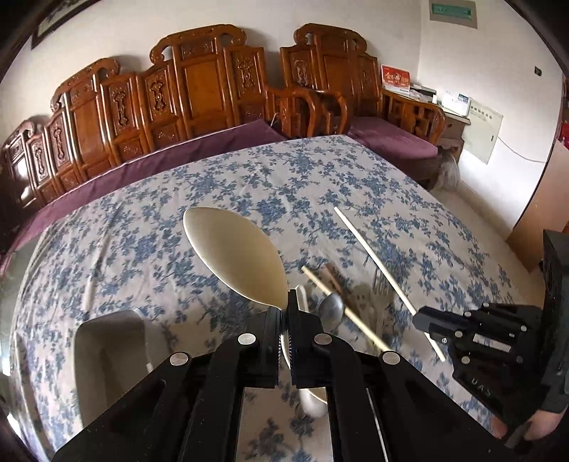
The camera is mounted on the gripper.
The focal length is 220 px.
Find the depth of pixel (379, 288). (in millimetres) 263 millimetres
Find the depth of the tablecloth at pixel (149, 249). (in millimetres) 317 millimetres
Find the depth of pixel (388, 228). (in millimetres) 338 millimetres
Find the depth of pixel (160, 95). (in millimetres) 811 millimetres
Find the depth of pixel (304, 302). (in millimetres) 254 millimetres
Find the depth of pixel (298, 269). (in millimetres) 288 millimetres
